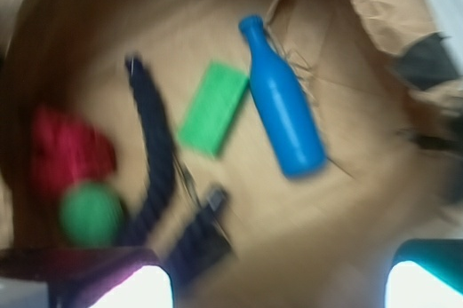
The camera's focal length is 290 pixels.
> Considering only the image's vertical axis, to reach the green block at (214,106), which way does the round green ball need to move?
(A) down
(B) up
B
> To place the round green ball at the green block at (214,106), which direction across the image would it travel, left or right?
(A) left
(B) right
B
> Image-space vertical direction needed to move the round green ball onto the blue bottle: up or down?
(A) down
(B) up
B
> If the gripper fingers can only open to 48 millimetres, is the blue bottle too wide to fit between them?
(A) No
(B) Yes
A
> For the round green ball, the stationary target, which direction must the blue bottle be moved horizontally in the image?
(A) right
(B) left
B
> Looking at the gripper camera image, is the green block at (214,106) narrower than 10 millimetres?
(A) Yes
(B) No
B
